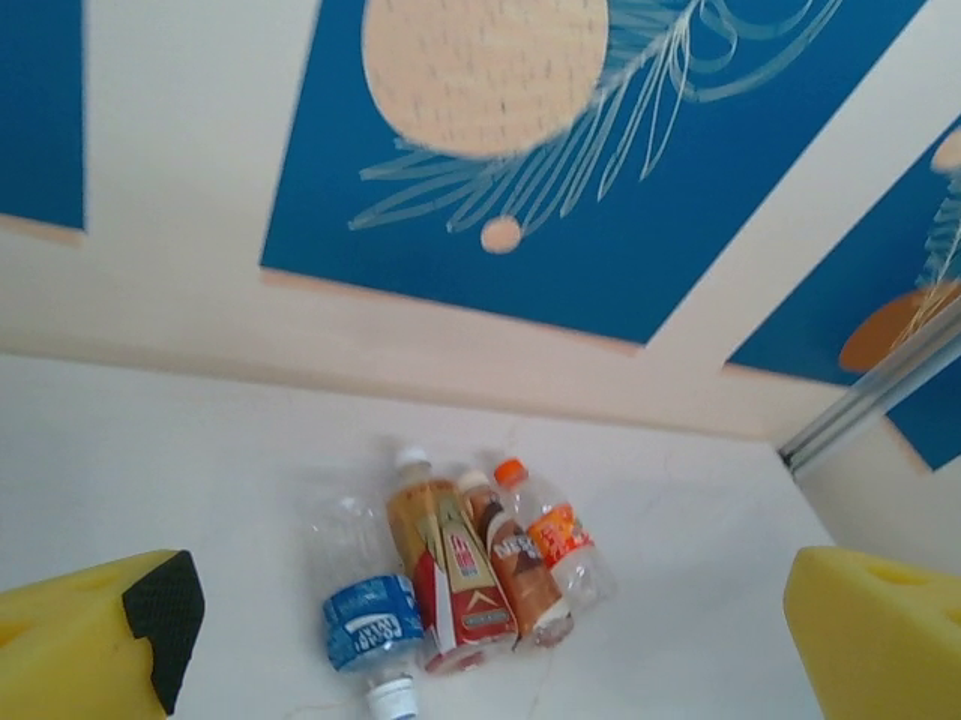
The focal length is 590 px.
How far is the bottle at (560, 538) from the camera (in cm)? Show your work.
Real span ≈ 15.0 cm
Endpoints: (514, 460), (597, 602)
Span in pixels = √((597 − 514)² + (602 − 460)²) = 164 px
Distance = focal length × real span / span in pixels = 590 × 15.0 / 164 = 54.0 cm
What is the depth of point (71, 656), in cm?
6.8
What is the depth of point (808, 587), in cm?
8.7
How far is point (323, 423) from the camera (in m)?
0.56
